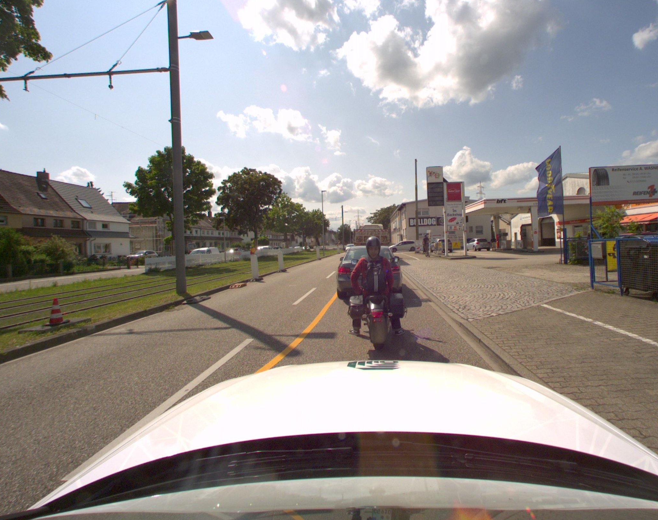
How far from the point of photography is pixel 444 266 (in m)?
16.8

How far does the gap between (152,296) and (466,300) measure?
32.8ft

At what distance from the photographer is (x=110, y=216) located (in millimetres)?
45311

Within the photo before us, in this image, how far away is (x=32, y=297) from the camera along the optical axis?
13339mm

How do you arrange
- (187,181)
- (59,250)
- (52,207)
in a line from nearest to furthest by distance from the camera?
(187,181), (59,250), (52,207)

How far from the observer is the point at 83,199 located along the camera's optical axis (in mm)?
43797

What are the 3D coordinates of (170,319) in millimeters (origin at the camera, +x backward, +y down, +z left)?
(-7729, 1314, 3519)

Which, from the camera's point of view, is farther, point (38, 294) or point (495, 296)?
point (38, 294)

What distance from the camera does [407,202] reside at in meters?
47.8

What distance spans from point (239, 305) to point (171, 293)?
14.4 ft

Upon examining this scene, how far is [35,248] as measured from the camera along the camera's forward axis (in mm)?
27586

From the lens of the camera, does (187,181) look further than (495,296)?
Yes

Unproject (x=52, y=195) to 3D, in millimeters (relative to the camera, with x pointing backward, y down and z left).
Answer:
(-39824, -7455, 31090)

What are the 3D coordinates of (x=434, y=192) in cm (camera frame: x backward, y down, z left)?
(-2435, -546, -868)

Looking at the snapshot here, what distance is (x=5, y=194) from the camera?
1357 inches

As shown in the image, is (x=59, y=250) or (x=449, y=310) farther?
(x=59, y=250)

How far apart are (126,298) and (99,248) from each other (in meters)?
37.6

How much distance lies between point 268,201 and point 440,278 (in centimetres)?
3534

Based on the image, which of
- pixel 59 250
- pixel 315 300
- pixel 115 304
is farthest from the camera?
pixel 59 250

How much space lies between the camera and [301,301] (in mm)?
8606

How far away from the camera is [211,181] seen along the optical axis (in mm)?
28406

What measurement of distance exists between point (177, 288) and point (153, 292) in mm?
841

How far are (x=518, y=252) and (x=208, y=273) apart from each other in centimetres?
2561
